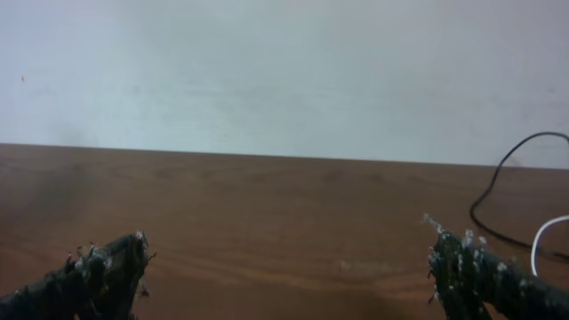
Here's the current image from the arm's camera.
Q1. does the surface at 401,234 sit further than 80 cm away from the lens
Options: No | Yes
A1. No

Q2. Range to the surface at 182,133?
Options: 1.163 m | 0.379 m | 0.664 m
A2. 0.664 m

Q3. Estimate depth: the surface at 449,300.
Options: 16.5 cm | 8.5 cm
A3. 8.5 cm

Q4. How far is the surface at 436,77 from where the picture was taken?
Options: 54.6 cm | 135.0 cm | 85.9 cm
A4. 54.6 cm

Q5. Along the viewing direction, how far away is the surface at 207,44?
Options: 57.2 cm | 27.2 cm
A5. 57.2 cm

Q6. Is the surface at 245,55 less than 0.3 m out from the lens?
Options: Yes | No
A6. No

